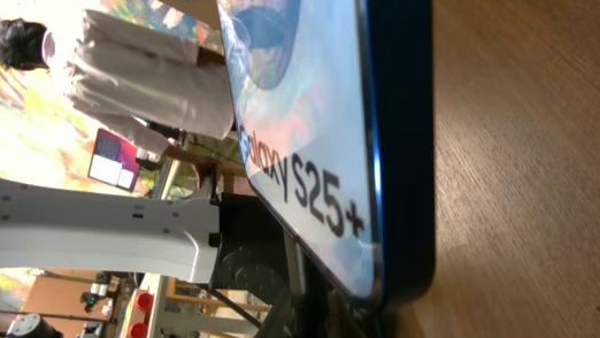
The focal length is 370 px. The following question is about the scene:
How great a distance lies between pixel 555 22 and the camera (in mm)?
287

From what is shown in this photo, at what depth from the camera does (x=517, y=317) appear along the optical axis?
0.816ft

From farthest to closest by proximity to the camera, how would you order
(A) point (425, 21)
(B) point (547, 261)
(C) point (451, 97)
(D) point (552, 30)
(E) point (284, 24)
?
(C) point (451, 97) > (D) point (552, 30) > (B) point (547, 261) > (E) point (284, 24) > (A) point (425, 21)

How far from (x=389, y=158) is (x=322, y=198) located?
20 millimetres

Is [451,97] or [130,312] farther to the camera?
[130,312]

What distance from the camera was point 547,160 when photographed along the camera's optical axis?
261mm

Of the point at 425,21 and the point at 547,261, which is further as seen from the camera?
the point at 547,261

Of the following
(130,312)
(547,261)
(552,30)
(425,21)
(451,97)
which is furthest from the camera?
(130,312)

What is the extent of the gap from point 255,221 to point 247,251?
31mm

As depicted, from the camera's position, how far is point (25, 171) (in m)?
2.934

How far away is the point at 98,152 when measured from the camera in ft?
9.018

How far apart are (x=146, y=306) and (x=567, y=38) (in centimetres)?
151.6

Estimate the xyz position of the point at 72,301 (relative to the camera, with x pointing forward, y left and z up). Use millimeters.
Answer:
(3467, 2058, -1207)

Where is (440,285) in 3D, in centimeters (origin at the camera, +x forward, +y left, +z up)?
(31.5, -12.1, -10.0)

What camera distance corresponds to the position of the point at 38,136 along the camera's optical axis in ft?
9.112

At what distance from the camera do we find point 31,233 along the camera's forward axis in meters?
0.283

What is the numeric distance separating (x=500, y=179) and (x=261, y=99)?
0.269 m

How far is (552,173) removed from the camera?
256 millimetres

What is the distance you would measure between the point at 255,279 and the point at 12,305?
4726mm

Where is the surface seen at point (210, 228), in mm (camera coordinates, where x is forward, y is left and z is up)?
(324, 76, -51)

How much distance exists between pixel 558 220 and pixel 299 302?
0.786 feet

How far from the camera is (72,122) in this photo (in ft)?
8.963
